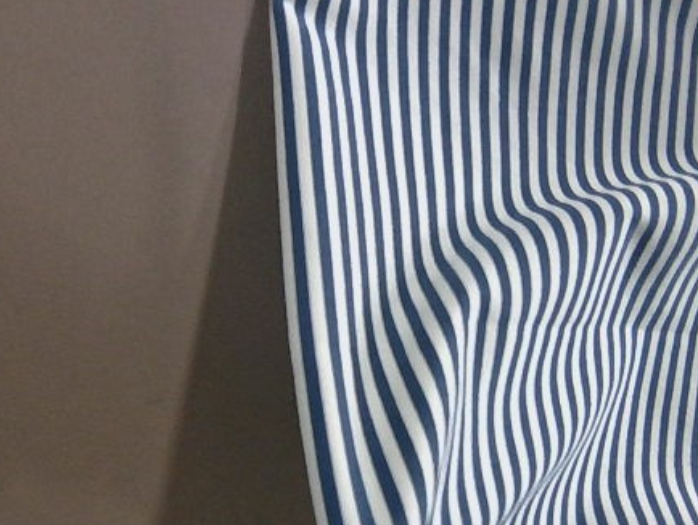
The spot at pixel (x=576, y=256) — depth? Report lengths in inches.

About 8.6 inches.

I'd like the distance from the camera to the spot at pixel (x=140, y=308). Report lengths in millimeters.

Roughly 196 millimeters.

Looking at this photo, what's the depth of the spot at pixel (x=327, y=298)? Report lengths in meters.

Approximately 0.191 meters.

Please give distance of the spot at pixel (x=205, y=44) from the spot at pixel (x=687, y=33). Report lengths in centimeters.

roughly 14.4 centimeters

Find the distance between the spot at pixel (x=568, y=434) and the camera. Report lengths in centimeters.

22.0 centimeters, roughly.

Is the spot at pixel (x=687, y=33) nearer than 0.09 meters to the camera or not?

no

